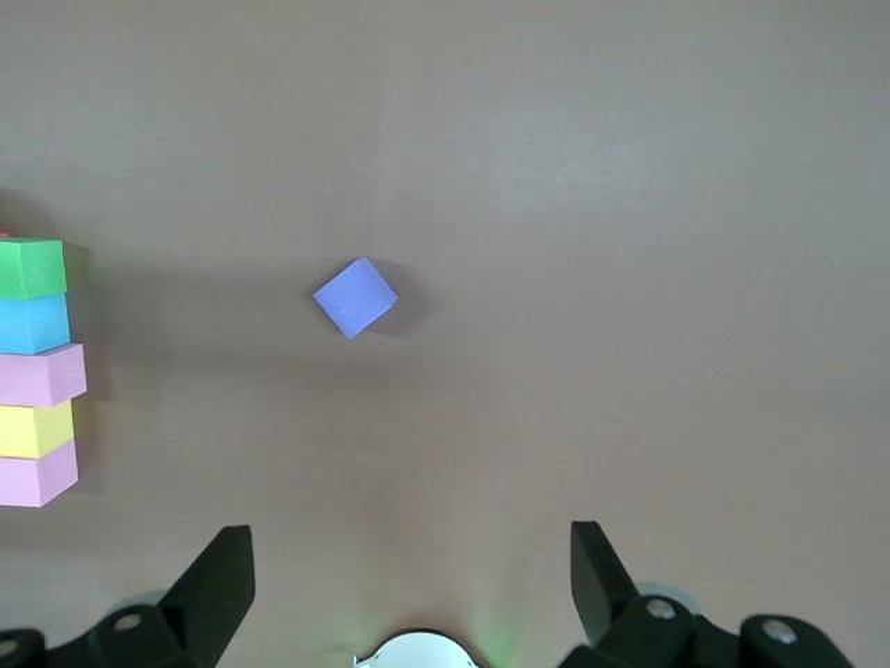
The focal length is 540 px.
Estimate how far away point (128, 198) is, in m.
0.60
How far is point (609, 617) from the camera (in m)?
0.12
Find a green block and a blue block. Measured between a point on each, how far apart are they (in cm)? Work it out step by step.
Green block: at (32, 263), depth ≈ 57.1 cm
Blue block: at (356, 295), depth ≈ 55.9 cm
Gap across the image ≈ 35.2 cm
Depth gap = 57.1 − 55.9 = 1.2 cm
Total distance = √(gap across the image² + depth gap²) = √(35.2² + 1.2²) = 35.2 cm
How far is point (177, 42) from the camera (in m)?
0.56
